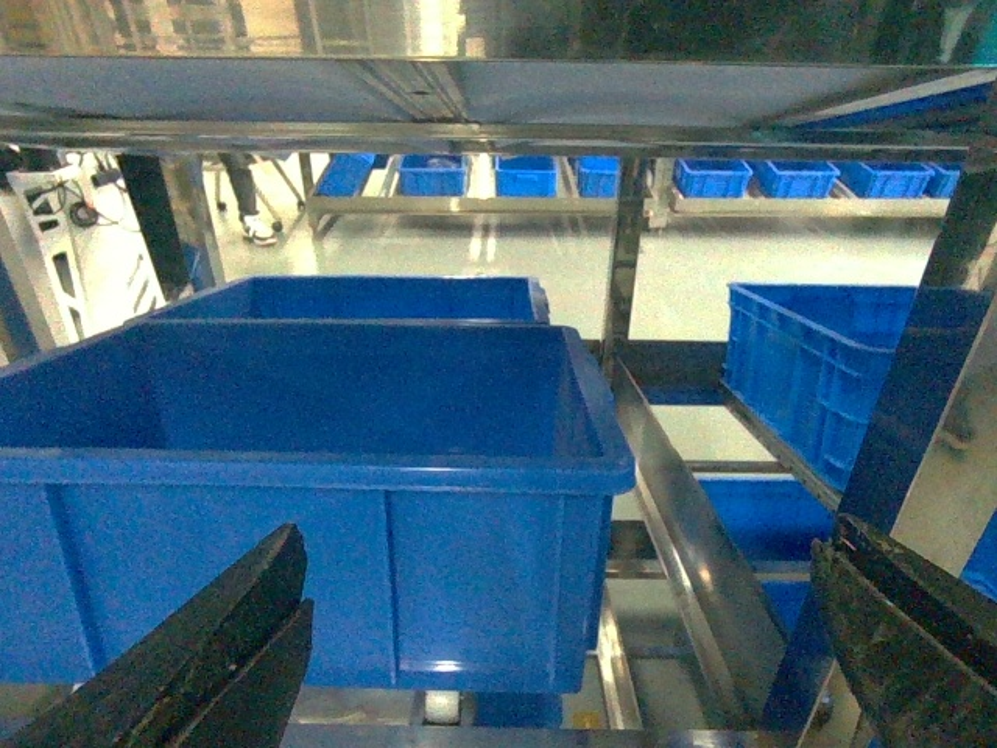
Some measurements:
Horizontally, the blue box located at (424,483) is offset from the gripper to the left.
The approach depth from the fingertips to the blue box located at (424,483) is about 7.3 in.
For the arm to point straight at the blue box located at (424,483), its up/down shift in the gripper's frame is 5.5 in down.
